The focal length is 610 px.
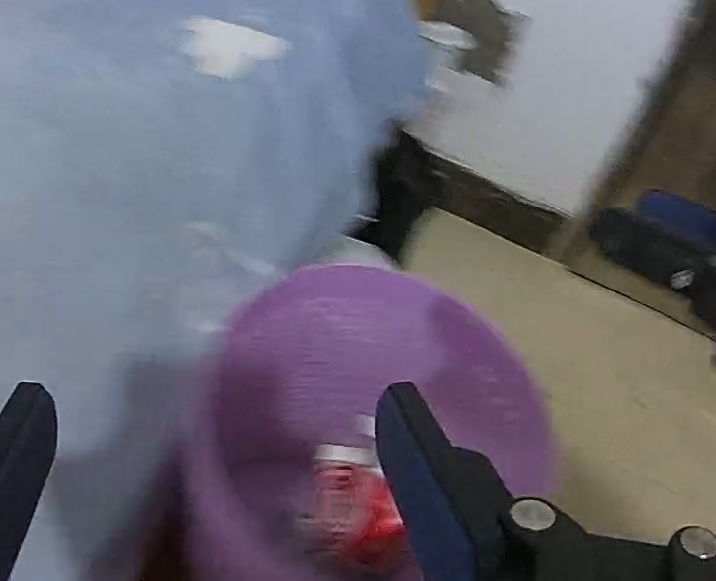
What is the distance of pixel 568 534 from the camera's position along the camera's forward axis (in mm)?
77

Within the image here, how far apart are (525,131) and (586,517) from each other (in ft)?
1.932

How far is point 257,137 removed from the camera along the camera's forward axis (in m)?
0.455

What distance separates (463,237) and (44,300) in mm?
819

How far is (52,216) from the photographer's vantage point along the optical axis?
0.341m

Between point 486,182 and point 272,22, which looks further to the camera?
point 486,182

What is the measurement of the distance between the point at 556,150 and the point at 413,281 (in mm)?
672

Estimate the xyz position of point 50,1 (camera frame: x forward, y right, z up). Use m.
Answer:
(0.514, -0.305, 0.298)

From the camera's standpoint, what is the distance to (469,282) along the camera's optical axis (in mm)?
967

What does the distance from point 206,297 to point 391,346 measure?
0.426 feet

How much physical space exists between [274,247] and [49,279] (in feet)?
0.541

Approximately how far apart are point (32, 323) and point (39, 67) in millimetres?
271

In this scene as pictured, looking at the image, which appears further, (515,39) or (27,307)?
(515,39)

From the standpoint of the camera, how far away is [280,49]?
51.9 centimetres

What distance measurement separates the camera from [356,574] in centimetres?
43.7

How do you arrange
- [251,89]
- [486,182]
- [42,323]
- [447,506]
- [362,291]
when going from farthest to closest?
[486,182] → [251,89] → [362,291] → [42,323] → [447,506]

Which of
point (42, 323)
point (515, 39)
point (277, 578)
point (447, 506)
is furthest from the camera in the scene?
point (515, 39)

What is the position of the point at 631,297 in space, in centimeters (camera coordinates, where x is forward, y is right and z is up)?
(107.0, 52.2, -2.3)

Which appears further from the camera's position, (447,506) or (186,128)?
(186,128)

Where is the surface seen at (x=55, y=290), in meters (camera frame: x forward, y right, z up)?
(0.312, -0.168, -0.002)

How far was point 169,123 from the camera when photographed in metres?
0.430

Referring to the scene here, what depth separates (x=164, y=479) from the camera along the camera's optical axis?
310 millimetres

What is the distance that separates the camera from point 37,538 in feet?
0.776
